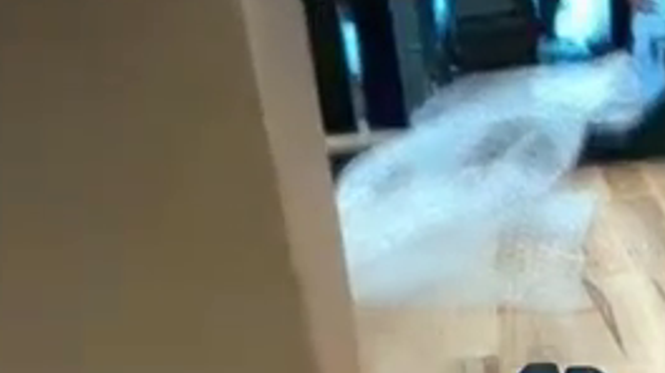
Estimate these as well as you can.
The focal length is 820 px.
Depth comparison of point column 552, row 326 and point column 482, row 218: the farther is point column 482, row 218.
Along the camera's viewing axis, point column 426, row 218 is 62.9 cm out.
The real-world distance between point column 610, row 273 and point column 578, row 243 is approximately 5.3 cm.
